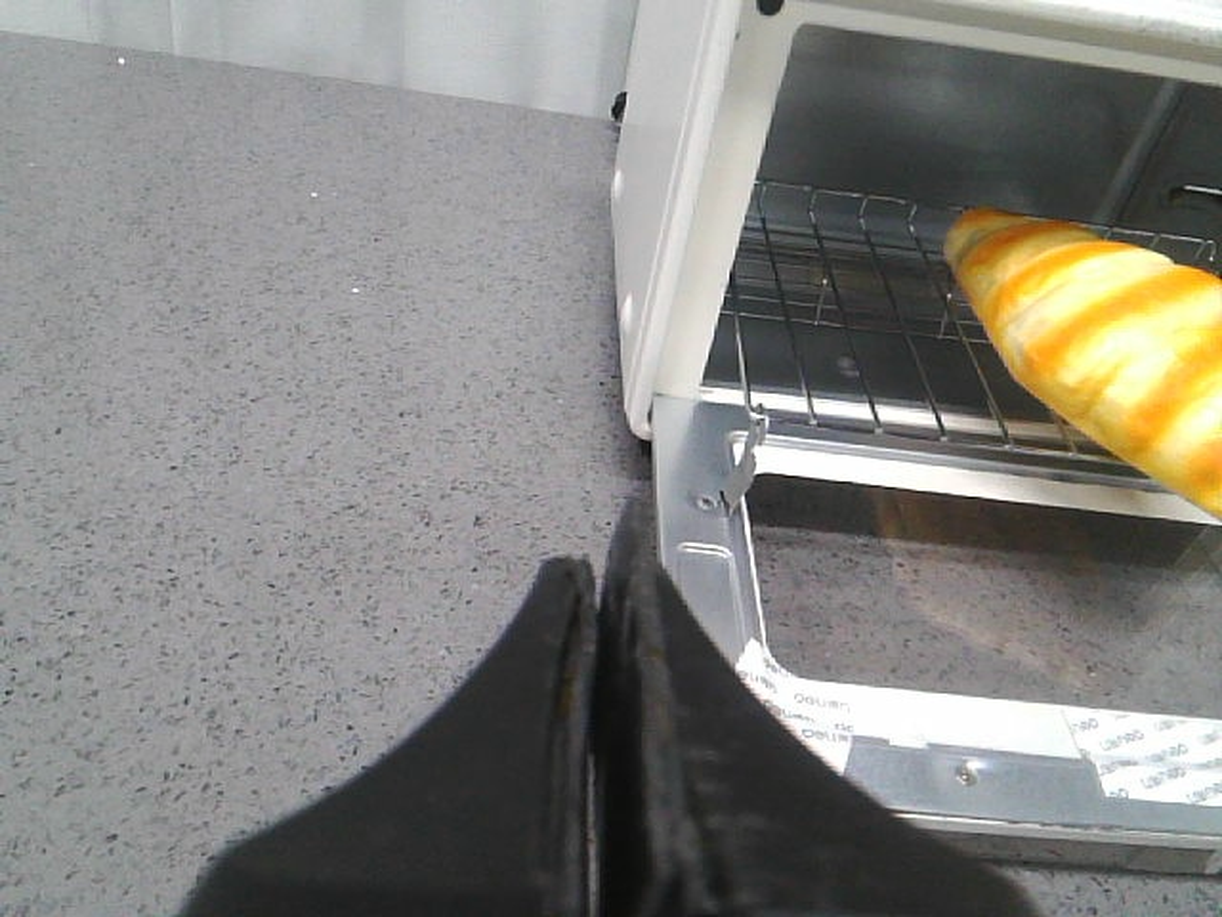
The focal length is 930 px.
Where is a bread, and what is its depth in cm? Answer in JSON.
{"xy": [1104, 325], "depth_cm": 31.3}
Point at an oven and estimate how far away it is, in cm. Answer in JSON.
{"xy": [863, 530], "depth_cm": 37.8}
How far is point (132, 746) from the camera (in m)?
0.265
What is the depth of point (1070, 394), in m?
0.318
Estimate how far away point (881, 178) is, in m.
0.529
